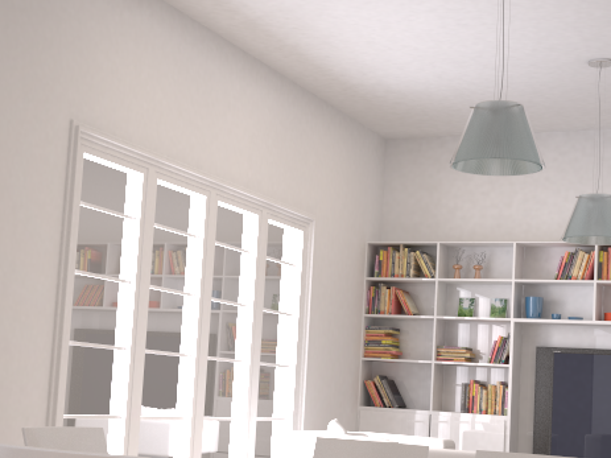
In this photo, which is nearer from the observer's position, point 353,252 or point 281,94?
point 281,94

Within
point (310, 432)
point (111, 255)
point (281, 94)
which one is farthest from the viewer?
point (281, 94)

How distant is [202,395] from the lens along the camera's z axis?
779cm

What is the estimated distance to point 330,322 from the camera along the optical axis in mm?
9786

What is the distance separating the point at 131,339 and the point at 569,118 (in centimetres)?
460

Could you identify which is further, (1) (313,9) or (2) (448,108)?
(2) (448,108)

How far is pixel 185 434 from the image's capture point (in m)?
7.66

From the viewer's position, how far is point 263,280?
8.65m

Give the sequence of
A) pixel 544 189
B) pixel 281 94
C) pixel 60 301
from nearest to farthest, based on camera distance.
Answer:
pixel 60 301 → pixel 281 94 → pixel 544 189

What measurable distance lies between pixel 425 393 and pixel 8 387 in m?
5.21

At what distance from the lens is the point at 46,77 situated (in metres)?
6.26

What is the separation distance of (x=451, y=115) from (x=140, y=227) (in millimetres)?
3757

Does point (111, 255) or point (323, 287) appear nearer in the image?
point (111, 255)

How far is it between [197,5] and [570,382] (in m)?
4.61

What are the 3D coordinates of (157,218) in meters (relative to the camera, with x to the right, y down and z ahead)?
(-0.94, -0.07, 7.38)

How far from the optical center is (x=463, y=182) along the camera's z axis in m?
10.7

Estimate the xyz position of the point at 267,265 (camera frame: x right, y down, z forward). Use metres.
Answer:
(-0.29, 0.28, 8.81)

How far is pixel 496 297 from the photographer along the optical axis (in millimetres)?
10280

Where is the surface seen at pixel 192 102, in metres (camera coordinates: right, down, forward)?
(-0.75, -0.83, 7.70)

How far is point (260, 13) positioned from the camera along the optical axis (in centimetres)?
755

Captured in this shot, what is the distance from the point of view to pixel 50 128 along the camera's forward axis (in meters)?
6.29

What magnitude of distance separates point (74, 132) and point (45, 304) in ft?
3.20

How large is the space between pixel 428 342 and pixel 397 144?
188 centimetres
